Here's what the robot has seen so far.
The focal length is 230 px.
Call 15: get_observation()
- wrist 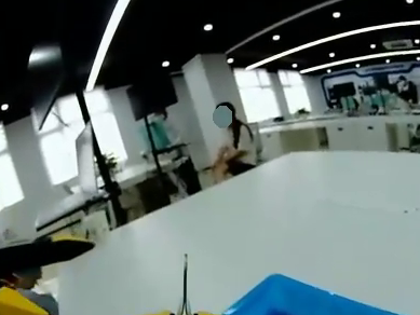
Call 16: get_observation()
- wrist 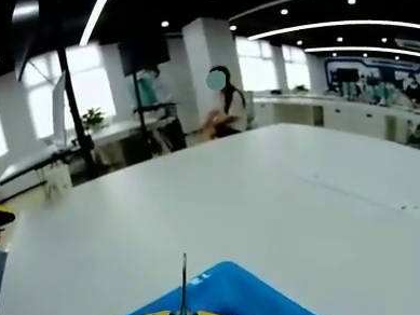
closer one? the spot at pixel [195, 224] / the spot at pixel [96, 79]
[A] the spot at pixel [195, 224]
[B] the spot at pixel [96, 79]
[A] the spot at pixel [195, 224]
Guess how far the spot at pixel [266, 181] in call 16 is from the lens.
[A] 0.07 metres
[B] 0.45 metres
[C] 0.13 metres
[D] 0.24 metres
[B] 0.45 metres
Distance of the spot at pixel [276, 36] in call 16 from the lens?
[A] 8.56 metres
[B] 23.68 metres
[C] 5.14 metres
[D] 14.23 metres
[C] 5.14 metres
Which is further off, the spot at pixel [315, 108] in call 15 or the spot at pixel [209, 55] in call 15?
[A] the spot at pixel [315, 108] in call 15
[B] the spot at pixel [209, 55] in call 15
[A] the spot at pixel [315, 108] in call 15
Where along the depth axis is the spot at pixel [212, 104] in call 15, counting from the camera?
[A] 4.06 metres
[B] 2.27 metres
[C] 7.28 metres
[A] 4.06 metres
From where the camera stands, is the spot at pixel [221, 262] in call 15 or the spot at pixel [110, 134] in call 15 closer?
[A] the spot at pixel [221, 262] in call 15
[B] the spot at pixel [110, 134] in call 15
[A] the spot at pixel [221, 262] in call 15
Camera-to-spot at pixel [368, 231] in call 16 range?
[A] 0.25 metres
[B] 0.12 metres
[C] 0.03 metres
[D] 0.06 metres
[A] 0.25 metres
